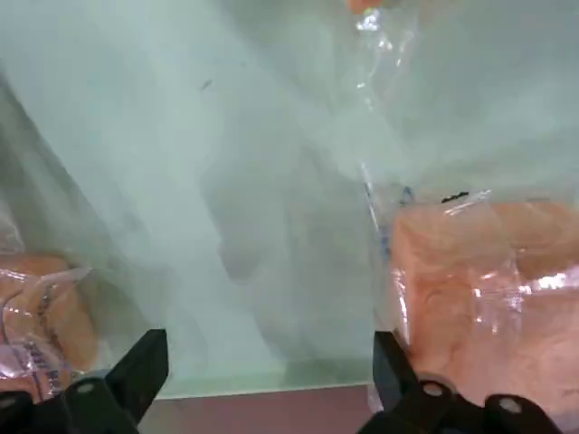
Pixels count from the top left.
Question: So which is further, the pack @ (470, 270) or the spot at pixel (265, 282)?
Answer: the spot at pixel (265, 282)

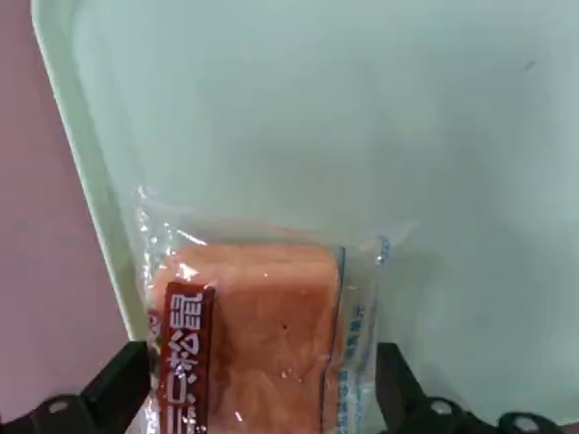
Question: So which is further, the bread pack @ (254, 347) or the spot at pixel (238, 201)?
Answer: the spot at pixel (238, 201)

